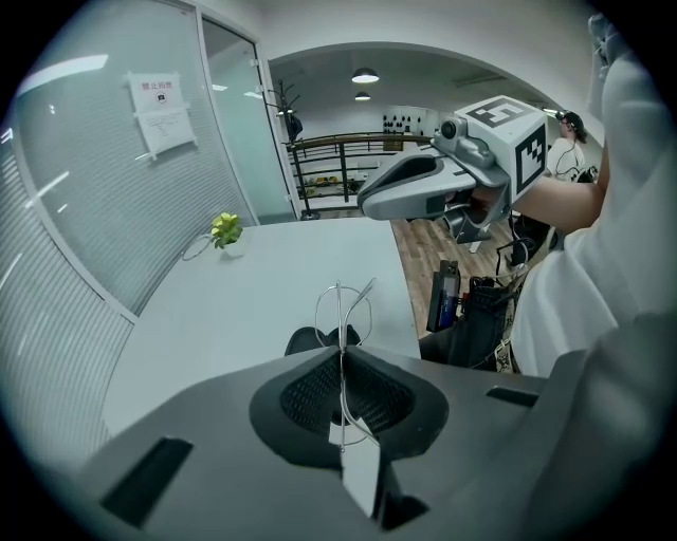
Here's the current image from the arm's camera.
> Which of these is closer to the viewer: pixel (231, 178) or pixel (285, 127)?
pixel (231, 178)
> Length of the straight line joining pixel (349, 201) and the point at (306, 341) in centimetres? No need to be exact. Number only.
233
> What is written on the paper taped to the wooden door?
The paper is on a glass panel, not a wooden door.
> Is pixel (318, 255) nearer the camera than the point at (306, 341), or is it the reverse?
point at (306, 341)
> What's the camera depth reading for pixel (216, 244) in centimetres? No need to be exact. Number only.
47
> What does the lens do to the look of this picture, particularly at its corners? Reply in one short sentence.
The wide fisheye lens bends straight lines and leaves the corners black.
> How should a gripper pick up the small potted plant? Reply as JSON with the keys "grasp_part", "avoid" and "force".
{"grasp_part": "the pot", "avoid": "the leaves and flowers", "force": "gentle"}
